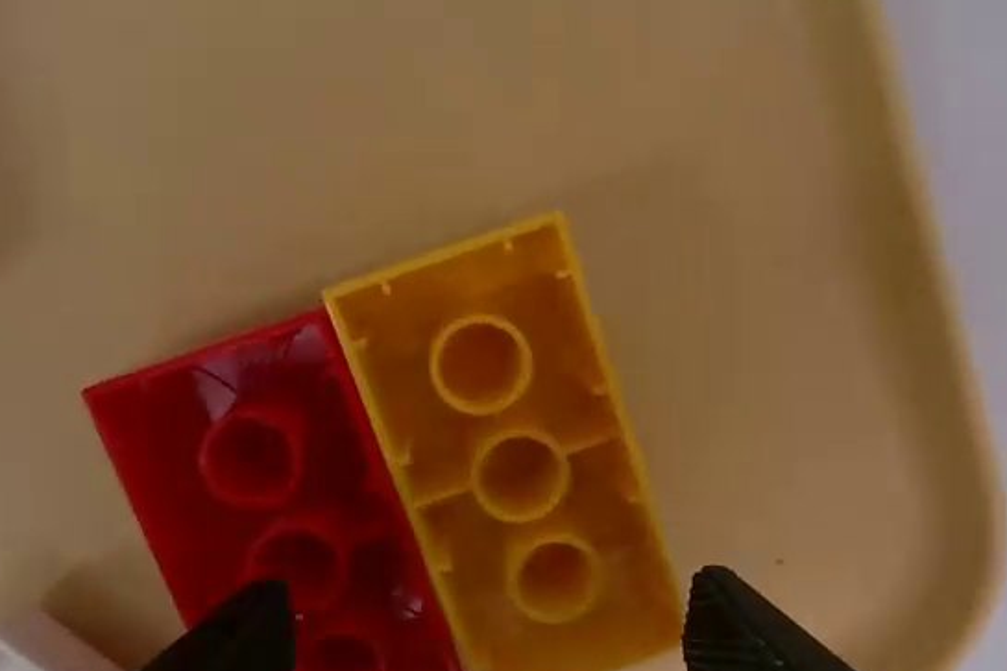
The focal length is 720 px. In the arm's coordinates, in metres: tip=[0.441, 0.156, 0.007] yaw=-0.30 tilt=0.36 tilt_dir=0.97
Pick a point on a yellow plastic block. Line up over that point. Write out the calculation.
Yellow plastic block: at (573, 644)
Going straight down, the gripper lands at: (488, 596)
Error right in the image ≈ 0.012 m
Error up in the image ≈ -0.009 m
Image right, in the arm's axes = (cos(yaw), sin(yaw)) = (cos(-0.30), sin(-0.30)) = (0.955, -0.296)
Image up, in the arm's axes = (-sin(yaw), cos(yaw)) = (0.296, 0.955)
Move = error right × image right + error up × image up = 0.012 × (0.955, -0.296) + (-0.009) × (0.296, 0.955) = (0.009, -0.012) m
Target = tip + move = (0.441, 0.156) + (0.009, -0.012) = (0.450, 0.144) m
Length of the move = √(0.009² + (-0.012)²) = 0.015 m
Lined up before the move (within 0.02 m)? 0.015 < 0.02, so yes
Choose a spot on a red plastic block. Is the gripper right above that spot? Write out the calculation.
Red plastic block: at (294, 492)
Going straight down, the gripper lands at: (488, 596)
Error right in the image ≈ -0.027 m
Error up in the image ≈ 0.016 m
Image right, in the arm's axes = (cos(yaw), sin(yaw)) = (cos(-0.30), sin(-0.30)) = (0.955, -0.296)
Image up, in the arm's axes = (-sin(yaw), cos(yaw)) = (0.296, 0.955)
Move = error right × image right + error up × image up = -0.027 × (0.955, -0.296) + 0.016 × (0.296, 0.955) = (-0.021, 0.023) m
Target = tip + move = (0.441, 0.156) + (-0.021, 0.023) = (0.420, 0.179) m
Length of the move = √((-0.021)² + 0.023²) = 0.031 m
Lined up (within 0.02 m)? 0.031 ≥ 0.02, so no
